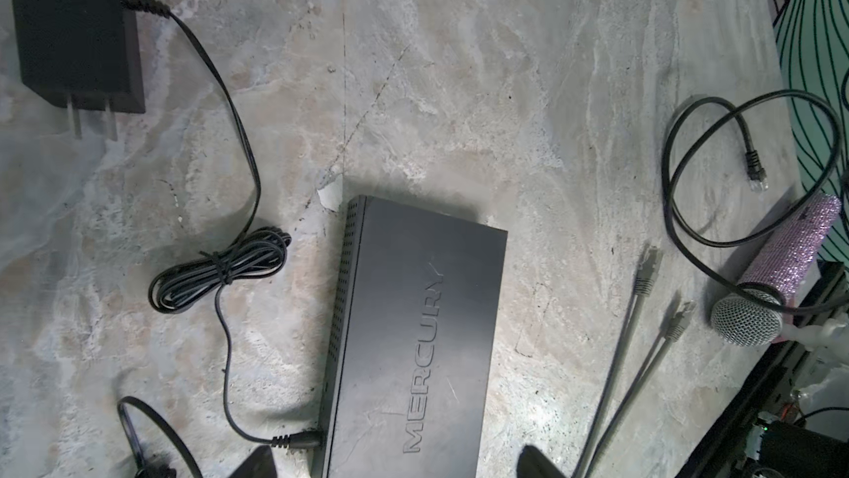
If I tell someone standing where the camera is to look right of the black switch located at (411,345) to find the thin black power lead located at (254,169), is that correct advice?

no

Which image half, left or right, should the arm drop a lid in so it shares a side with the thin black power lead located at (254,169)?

left

